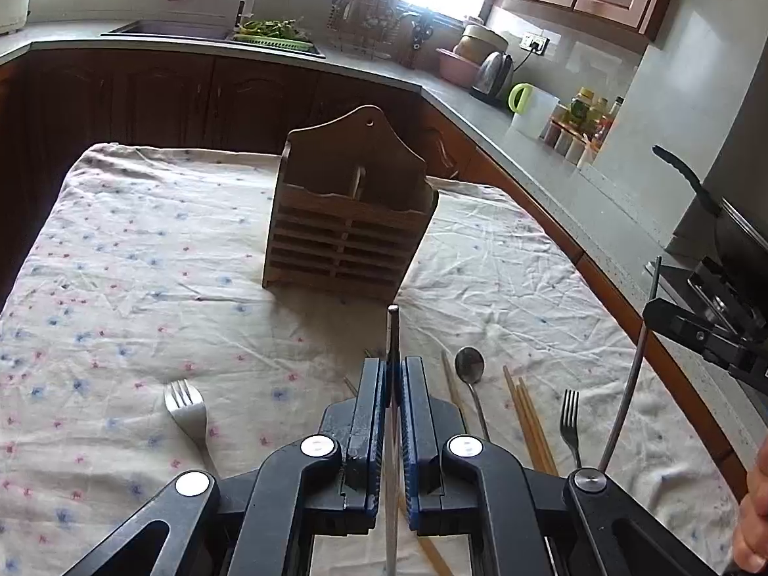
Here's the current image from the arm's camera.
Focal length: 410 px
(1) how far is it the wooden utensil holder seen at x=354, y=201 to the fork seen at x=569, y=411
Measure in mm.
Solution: Around 307 mm, point to point.
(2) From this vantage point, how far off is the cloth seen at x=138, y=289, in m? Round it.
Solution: The cloth seen at x=138, y=289 sits about 0.33 m away.
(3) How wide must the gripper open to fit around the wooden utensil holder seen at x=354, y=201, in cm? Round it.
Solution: Just about 15 cm.
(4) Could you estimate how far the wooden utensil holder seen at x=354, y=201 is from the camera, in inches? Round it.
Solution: Roughly 14 in from the viewpoint.
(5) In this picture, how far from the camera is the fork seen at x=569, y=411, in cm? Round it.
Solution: Somewhere near 38 cm.
